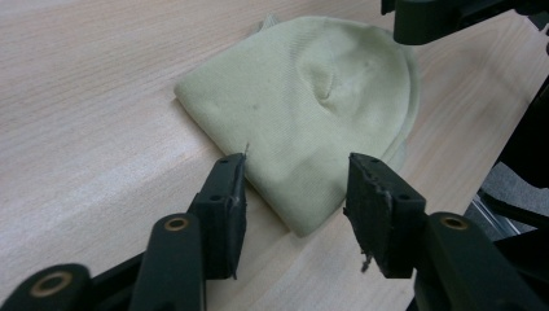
Tell me if the surface at (x=324, y=29) is nearer to the camera than 28 centimetres. Write 1 for yes and 0 for no. Answer: 1
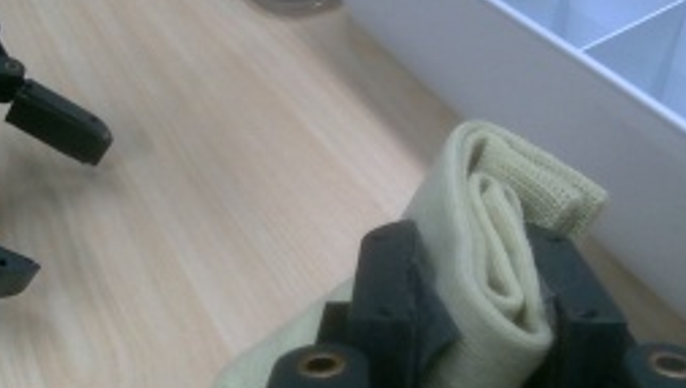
Tell me if the surface at (x=264, y=55) is nearer to the camera than 40 centimetres. Write 1 for yes and 0 for no. Answer: 1
